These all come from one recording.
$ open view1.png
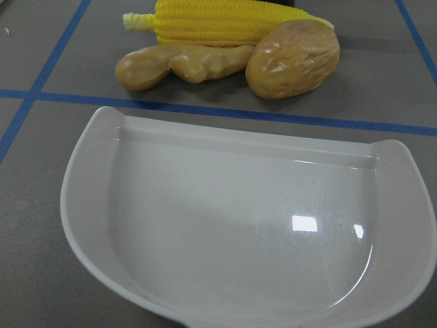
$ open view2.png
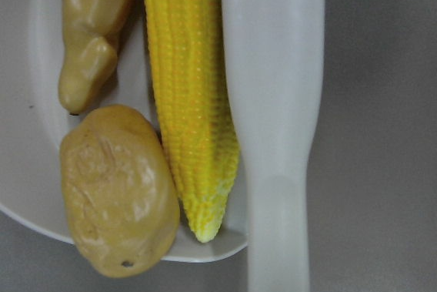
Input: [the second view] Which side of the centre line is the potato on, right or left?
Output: Left
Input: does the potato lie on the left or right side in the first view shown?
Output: Right
